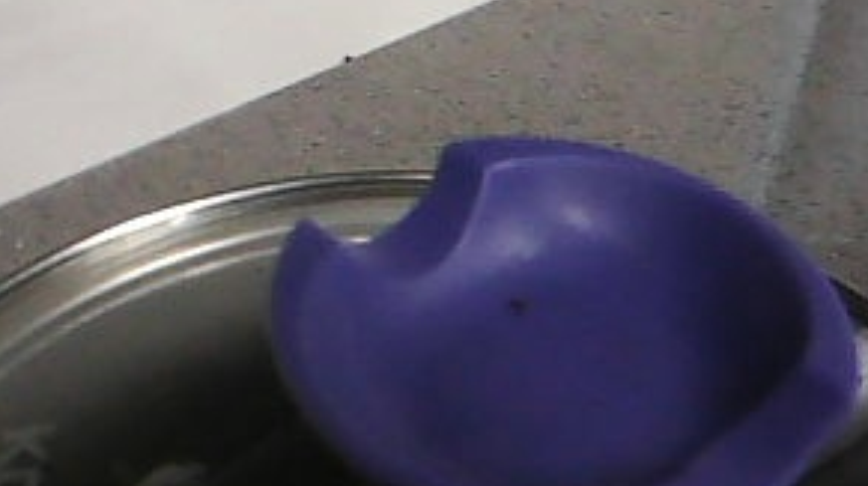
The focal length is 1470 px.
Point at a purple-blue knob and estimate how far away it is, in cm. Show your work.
Position in the image: (562, 356)
Edge pixels: (276, 283), (848, 405)
Span in pixels = √((848 - 276)² + (405 - 283)²) = 585 px
Actual span ≈ 5.9 cm
Depth = focal length × actual span / span in pixels = 1470 × 5.9 / 585 = 14.8 cm
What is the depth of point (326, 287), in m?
0.151
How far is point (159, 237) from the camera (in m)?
0.220
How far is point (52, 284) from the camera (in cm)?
20.6
